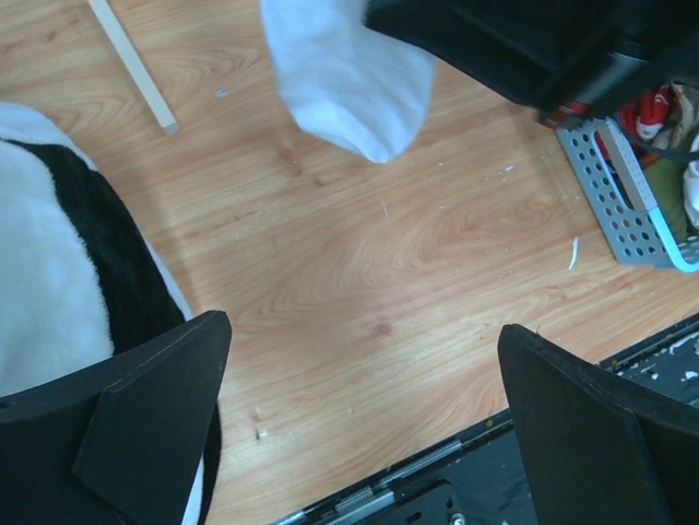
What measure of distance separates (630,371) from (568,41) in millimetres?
411

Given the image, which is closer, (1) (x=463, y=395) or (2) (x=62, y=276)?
(2) (x=62, y=276)

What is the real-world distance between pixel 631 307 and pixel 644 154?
15.3 centimetres

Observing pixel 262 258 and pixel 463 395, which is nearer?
pixel 262 258

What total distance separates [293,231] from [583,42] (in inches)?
11.21

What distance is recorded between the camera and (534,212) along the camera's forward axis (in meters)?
0.46

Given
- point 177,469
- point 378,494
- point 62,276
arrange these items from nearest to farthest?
point 177,469, point 62,276, point 378,494

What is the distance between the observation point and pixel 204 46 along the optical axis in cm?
40.6

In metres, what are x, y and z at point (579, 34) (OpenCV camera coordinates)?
(0.083, -0.082, 0.167)

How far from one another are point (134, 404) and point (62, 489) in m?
0.02

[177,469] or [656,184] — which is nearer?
[177,469]

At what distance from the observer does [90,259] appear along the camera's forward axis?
222 mm

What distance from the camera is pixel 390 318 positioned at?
1.388 ft

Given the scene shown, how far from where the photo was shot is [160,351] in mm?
107

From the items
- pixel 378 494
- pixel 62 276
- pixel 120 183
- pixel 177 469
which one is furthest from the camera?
pixel 378 494

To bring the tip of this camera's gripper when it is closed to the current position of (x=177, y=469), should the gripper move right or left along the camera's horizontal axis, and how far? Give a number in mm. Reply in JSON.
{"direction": "left", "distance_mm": 45}

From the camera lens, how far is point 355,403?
0.41 meters

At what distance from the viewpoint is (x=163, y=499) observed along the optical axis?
105 millimetres

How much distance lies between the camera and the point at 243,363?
1.305 feet

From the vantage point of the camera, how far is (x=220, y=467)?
1.280ft

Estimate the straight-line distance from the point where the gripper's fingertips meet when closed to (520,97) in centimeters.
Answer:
12.2

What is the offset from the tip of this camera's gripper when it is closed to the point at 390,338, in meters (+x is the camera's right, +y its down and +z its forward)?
(0.033, 0.048, 0.273)

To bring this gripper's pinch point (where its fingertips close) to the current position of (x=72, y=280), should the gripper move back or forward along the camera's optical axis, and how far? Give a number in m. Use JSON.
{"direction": "forward", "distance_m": 0.051}

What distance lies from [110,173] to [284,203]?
5.56 inches

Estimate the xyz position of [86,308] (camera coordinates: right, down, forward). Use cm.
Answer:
(-11.3, 2.0, 20.5)

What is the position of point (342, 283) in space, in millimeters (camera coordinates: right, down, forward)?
(-6, 19, 417)

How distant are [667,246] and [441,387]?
0.23 metres
